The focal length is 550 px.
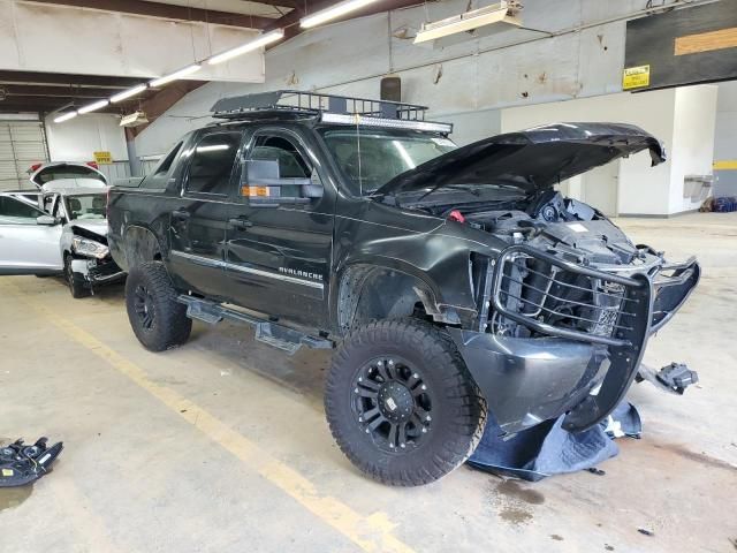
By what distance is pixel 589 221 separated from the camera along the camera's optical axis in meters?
3.09

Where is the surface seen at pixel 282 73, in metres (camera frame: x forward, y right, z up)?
(17.12, -2.69, 6.36)

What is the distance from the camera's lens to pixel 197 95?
69.8 ft

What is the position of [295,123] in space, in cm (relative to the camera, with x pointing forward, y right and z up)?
(347, -46, 97)

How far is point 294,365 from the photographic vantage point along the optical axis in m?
4.44

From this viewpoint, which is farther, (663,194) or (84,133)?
(84,133)

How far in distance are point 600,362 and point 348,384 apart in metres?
1.20

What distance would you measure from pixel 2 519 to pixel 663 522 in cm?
299

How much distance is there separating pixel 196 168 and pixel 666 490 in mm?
3697

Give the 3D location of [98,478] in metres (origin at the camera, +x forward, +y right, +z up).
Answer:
(2.82, -1.39, -1.04)

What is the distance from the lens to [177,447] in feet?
10.3

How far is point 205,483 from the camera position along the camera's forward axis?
9.10 feet

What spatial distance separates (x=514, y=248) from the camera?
7.38 feet

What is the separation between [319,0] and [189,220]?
9.97 m

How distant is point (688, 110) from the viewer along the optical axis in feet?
43.0

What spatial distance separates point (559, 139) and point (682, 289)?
1.29 metres

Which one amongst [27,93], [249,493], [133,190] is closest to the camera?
[249,493]

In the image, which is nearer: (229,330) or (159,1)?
(229,330)

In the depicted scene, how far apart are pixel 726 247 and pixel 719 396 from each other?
6.69 meters

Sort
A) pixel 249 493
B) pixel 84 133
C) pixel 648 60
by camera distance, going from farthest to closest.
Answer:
pixel 84 133 > pixel 648 60 > pixel 249 493

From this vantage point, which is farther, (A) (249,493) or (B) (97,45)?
(B) (97,45)

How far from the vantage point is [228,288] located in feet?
12.7

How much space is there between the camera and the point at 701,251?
8750 millimetres
